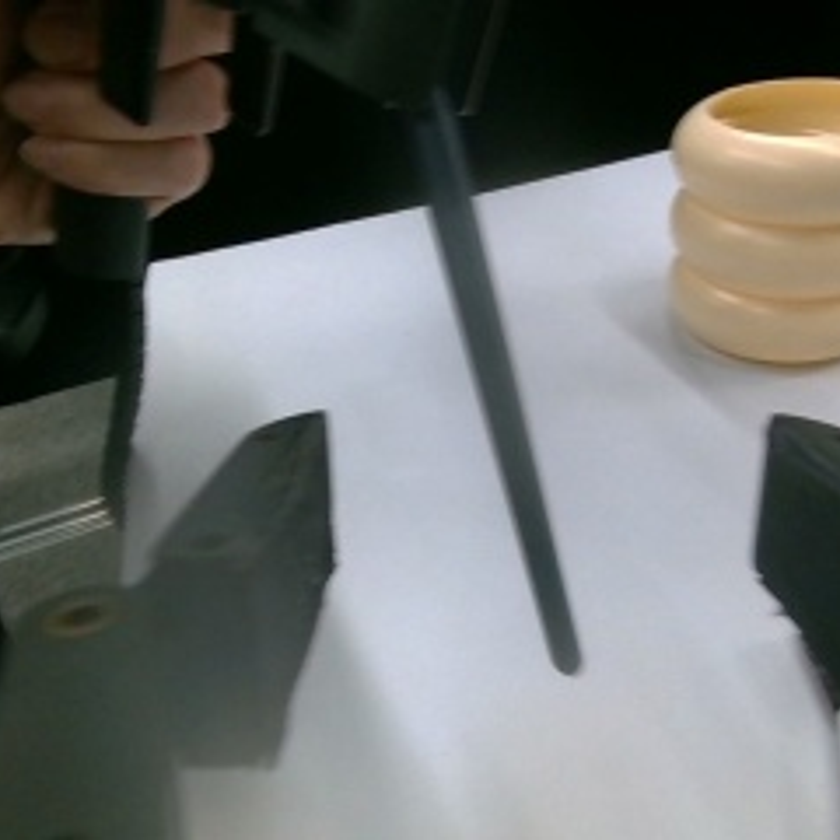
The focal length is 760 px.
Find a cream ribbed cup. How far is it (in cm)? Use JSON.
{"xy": [803, 152], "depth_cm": 27.7}
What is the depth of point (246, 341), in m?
0.413
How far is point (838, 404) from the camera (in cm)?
30.8
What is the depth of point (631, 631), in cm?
23.3
